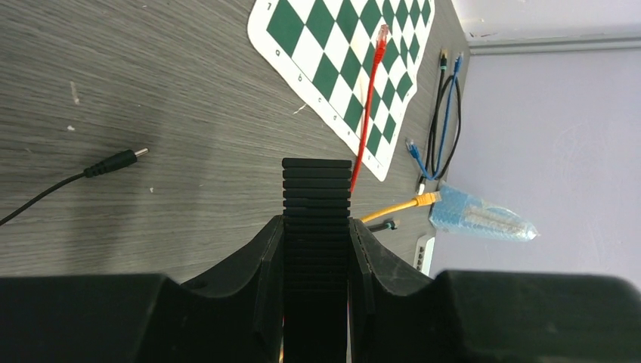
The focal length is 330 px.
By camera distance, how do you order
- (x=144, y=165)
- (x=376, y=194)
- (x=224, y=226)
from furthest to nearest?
(x=376, y=194) > (x=224, y=226) > (x=144, y=165)

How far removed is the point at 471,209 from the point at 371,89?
19.31 inches

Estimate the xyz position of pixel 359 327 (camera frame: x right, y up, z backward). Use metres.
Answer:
(0.009, -0.035, -0.079)

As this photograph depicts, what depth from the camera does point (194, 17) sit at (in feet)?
0.688

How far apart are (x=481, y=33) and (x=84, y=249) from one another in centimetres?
93.5

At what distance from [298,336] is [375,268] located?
58 mm

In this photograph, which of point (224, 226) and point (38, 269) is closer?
point (38, 269)

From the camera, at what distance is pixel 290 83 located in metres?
0.296

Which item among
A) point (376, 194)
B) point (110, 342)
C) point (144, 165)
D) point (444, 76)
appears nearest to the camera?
point (110, 342)

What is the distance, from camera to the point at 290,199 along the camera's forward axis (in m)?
0.125

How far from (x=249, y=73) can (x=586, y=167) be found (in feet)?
2.768

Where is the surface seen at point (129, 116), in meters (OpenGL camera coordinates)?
(-0.110, 0.038, -0.187)

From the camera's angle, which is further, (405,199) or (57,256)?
(405,199)

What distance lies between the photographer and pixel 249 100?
25.9cm

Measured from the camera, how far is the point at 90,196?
17.7cm

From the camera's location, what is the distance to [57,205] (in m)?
0.165

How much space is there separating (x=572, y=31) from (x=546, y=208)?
0.413 m

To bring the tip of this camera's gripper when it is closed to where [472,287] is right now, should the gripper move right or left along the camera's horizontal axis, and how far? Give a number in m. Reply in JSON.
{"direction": "right", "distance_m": 0.019}

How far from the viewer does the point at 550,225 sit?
2.580 feet

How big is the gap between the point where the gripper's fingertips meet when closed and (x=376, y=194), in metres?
0.365

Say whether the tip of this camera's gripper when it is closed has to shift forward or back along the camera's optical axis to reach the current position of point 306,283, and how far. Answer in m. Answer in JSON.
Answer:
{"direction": "back", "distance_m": 0.025}

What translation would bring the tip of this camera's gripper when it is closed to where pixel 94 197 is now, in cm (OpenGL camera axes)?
(-12.2, 1.0, -2.9)

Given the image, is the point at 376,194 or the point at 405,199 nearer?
the point at 376,194

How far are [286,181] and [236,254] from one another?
0.038 m

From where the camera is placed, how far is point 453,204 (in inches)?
30.52

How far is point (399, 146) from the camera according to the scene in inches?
21.62

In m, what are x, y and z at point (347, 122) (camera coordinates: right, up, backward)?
(0.032, 0.071, -0.391)
